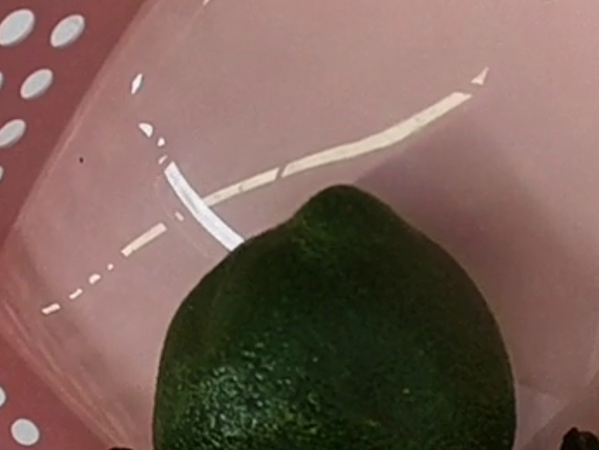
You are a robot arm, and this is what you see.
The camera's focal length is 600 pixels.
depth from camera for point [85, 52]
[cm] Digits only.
12.8

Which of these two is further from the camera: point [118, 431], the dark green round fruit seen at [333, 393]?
point [118, 431]

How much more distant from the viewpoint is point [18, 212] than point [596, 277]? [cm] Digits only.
4.2

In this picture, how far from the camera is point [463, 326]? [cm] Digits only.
9.1

